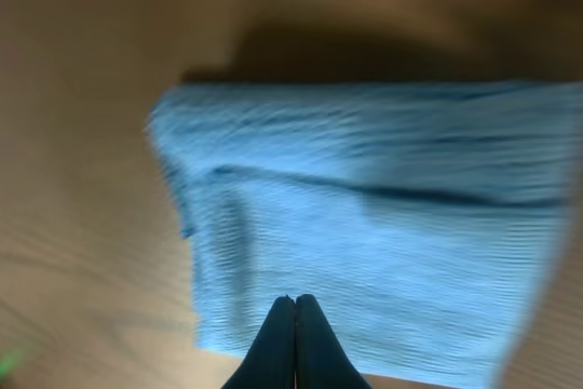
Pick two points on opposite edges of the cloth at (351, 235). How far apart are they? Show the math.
Physical size ≈ 17.7 cm
Opposite edges: (184, 235), (566, 235)
Size in the image = 566 - 184 = 382 px
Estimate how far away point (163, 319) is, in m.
0.221
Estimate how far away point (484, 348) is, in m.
0.166
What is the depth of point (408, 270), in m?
0.158
